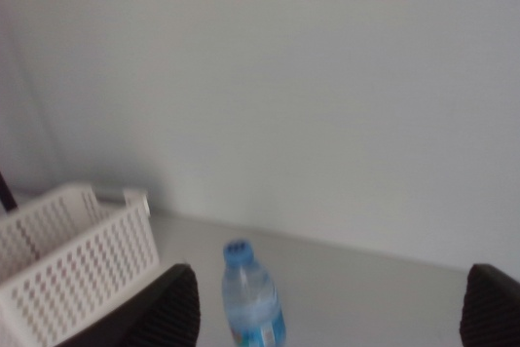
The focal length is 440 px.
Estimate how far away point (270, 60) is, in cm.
60.2
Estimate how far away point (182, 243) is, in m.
0.794
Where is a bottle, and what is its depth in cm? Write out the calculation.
Position in the image: (253, 308)
Edge pixels: (223, 301), (277, 291)
Size in the image = sqrt((277 - 223)^2 + (301 - 291)^2) = 55 px
True size: about 5.9 cm
Distance from the camera = focal length * true size / size in the image = 440 * 5.9 / 55 = 47.2 cm
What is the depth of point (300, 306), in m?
0.613
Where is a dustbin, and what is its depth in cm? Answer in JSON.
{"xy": [70, 258], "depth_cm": 56.4}
